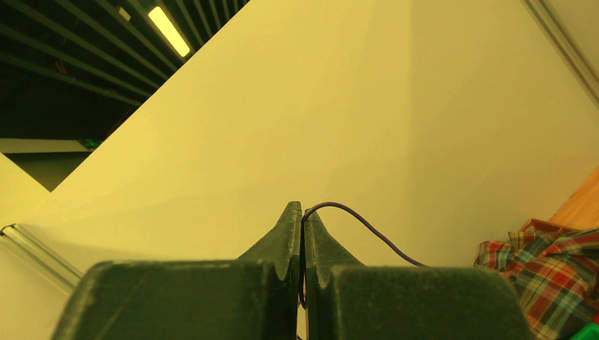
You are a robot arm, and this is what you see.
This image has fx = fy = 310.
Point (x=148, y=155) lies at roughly 65 cm from the camera.
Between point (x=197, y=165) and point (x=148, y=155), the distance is 10 cm.
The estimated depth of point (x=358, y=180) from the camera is 73 cm.
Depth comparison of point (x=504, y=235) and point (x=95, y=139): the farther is point (x=95, y=139).
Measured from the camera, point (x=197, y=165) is 67 cm away.
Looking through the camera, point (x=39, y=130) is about 233 cm away.
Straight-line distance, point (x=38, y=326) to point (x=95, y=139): 285 cm.
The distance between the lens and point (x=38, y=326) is 63 cm.
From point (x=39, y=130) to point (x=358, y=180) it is 273 cm.
